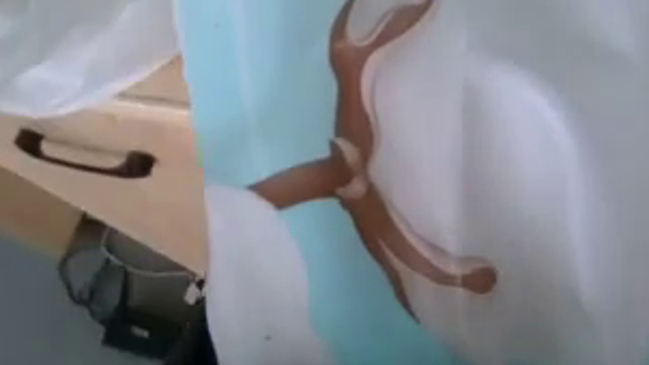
Operator: What's the z-distance of pixel (145, 114) from the camera (centimeters)? Roughly is fine.
Robot: 35
Operator: Which is the far one, pixel (26, 157) or pixel (69, 338)?
Robot: pixel (69, 338)
Operator: Give me the depth of pixel (132, 363). Answer in centimeters. Roughly is fine.
Robot: 139
